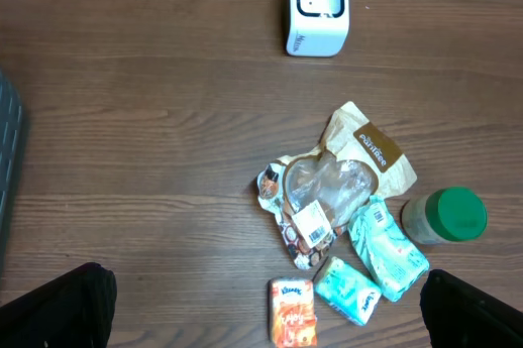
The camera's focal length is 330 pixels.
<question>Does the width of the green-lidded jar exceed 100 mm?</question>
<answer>no</answer>
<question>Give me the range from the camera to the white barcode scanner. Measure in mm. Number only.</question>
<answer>471</answer>
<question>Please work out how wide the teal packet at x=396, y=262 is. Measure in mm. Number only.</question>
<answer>68</answer>
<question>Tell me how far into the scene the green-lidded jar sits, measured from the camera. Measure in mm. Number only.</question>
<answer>388</answer>
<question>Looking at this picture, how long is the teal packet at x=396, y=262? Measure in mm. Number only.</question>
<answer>111</answer>
